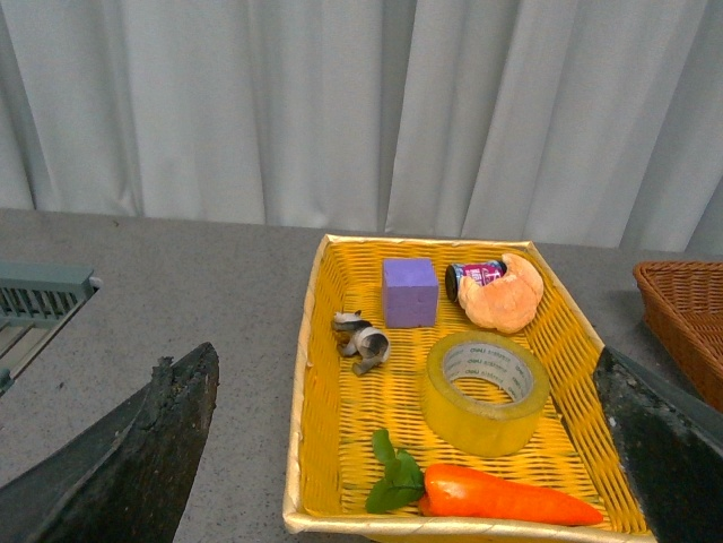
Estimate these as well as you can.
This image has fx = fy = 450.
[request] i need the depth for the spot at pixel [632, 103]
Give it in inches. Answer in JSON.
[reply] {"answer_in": 24.0}
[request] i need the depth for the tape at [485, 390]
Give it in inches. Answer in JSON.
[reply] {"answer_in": 18.0}
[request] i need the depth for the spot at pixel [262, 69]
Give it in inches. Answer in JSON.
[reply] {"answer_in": 24.5}
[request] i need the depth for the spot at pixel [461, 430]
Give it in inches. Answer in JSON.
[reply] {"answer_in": 14.9}
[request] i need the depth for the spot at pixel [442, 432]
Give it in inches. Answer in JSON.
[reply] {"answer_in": 15.7}
